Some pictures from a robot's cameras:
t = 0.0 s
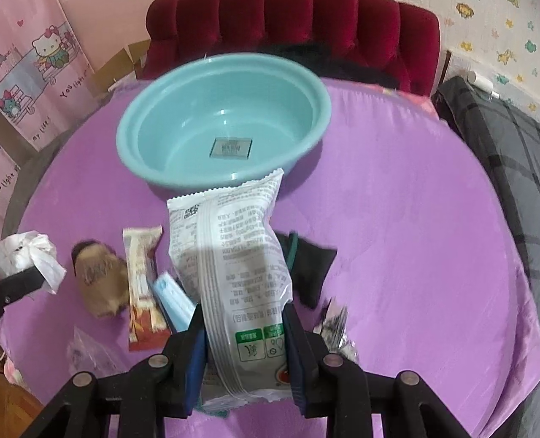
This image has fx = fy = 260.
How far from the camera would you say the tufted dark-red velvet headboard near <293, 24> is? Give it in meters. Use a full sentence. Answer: Looking through the camera, the tufted dark-red velvet headboard near <293, 24> is about 0.802 m away.
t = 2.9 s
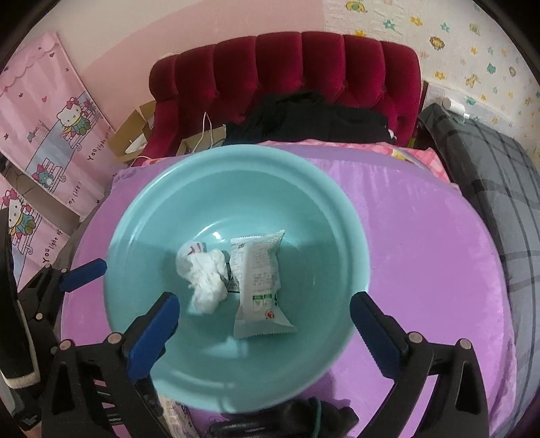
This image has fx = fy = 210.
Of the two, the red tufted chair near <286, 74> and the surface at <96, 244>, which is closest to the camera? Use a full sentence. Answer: Comparing the red tufted chair near <286, 74> and the surface at <96, 244>, the smaller distance from the camera belongs to the surface at <96, 244>.
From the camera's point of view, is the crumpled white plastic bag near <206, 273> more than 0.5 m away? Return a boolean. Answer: false
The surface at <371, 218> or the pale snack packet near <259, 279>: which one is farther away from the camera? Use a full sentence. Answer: Between the surface at <371, 218> and the pale snack packet near <259, 279>, the object deeper in the scene is the surface at <371, 218>.
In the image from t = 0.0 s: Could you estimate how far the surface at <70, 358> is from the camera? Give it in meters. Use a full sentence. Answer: Along the camera's viewing axis, the surface at <70, 358> is 0.204 m out.
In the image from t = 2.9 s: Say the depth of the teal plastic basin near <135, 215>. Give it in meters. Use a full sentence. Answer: The teal plastic basin near <135, 215> lies at roughly 0.217 m from the camera.
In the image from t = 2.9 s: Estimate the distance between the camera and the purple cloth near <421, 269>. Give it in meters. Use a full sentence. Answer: Looking through the camera, the purple cloth near <421, 269> is about 0.215 m away.
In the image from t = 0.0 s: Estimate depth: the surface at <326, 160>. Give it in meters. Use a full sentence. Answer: The surface at <326, 160> has a depth from the camera of 0.354 m.
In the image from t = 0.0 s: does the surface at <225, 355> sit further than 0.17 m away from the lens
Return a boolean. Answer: false
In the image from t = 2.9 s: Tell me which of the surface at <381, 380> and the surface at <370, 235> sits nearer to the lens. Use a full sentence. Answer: Depth-wise, of the surface at <381, 380> and the surface at <370, 235>, the nearer is the surface at <381, 380>.
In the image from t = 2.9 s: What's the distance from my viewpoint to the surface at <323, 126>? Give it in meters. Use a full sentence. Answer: In camera coordinates, the surface at <323, 126> has a depth of 0.605 m.
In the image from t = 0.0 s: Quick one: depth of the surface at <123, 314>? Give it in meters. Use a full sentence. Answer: Looking through the camera, the surface at <123, 314> is about 0.258 m away.
